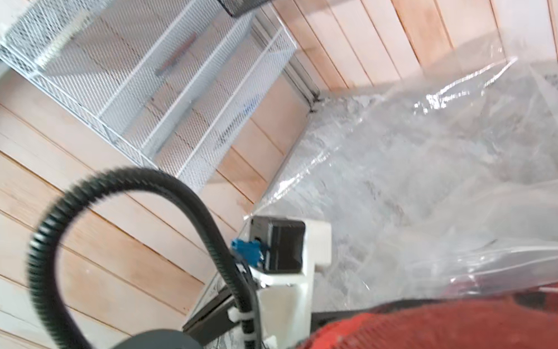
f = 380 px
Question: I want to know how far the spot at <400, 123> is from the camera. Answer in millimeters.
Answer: 601

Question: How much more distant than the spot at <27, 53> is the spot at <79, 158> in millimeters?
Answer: 97

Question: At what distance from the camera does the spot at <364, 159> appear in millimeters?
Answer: 609

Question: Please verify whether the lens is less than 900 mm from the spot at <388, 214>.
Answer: Yes

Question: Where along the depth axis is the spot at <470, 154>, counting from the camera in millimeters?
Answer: 467

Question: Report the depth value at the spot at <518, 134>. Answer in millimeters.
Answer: 436

